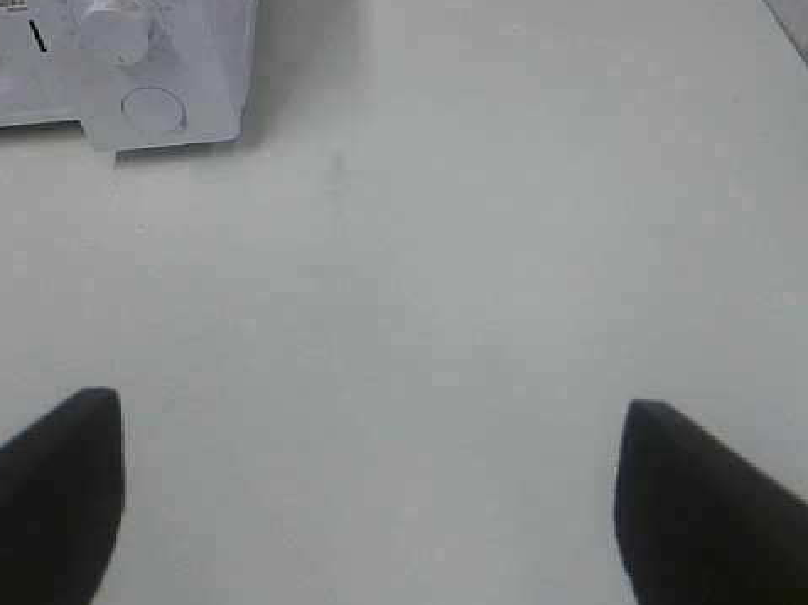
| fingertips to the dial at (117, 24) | 14.7 inches |
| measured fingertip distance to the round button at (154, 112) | 16.3 inches |
